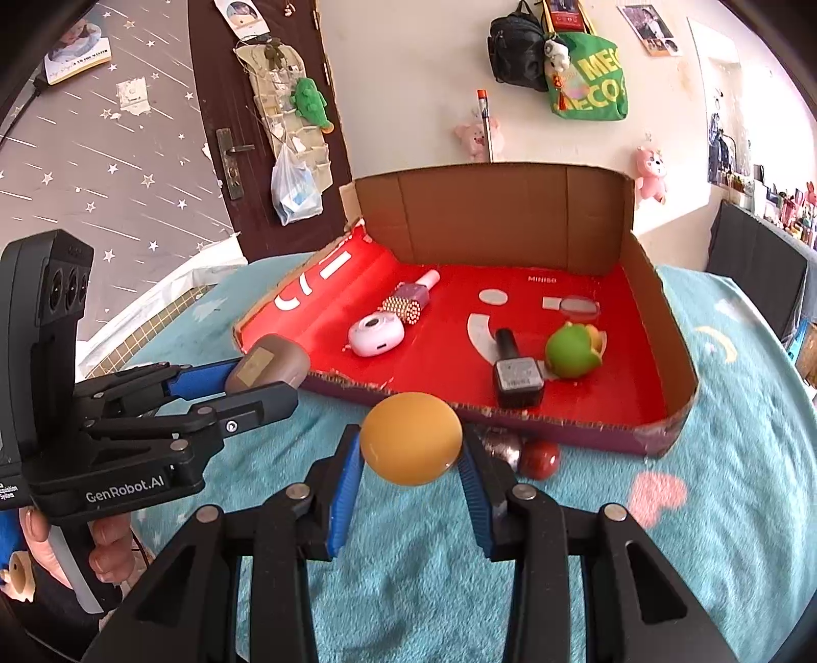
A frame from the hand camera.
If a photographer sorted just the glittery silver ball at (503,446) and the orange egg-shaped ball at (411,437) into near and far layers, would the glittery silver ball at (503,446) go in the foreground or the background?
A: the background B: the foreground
A
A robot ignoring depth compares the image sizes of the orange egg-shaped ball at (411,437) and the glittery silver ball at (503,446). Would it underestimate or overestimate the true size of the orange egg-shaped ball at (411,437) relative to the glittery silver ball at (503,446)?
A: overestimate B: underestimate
A
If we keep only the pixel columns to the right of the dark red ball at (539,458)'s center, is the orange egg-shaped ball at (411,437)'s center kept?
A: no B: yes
A
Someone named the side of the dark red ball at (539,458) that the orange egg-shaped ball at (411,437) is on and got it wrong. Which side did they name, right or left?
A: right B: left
A
